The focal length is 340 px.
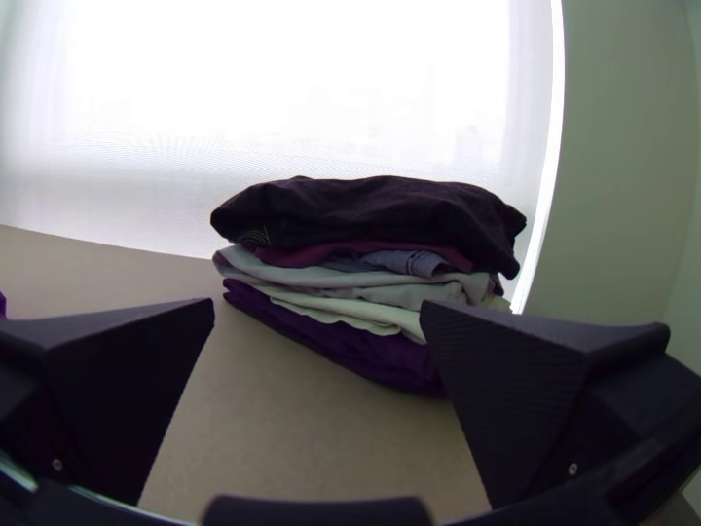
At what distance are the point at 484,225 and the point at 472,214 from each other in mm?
15

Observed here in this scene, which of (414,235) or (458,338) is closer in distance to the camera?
(458,338)

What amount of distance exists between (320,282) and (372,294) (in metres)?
0.054

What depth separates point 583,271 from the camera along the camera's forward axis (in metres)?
0.703

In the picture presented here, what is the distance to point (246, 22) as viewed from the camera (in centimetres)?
48.2

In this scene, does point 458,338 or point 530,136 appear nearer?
point 458,338

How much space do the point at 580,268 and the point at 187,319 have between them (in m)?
0.882

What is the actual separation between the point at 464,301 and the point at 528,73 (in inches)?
24.58

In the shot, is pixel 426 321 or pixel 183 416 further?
pixel 183 416

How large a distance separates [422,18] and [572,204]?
0.529 m

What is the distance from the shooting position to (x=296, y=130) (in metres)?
0.574

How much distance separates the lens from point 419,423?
0.261m

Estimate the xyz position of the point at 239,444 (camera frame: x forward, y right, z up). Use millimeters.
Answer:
(212, -77, -137)

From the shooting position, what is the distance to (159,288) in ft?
1.346

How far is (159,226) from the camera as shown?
0.596 m

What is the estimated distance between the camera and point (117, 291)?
1.219 feet

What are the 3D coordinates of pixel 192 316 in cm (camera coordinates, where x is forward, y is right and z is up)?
(8.6, -4.4, -1.6)

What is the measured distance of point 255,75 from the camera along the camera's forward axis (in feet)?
1.723

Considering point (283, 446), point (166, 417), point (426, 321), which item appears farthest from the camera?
point (283, 446)

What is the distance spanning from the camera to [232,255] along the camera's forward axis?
375mm

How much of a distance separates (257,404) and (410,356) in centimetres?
13.3

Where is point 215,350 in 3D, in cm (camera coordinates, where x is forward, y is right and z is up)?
(31.6, -13.5, -9.3)

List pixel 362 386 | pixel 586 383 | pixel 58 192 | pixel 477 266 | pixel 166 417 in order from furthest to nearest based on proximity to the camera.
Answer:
pixel 58 192, pixel 362 386, pixel 477 266, pixel 166 417, pixel 586 383
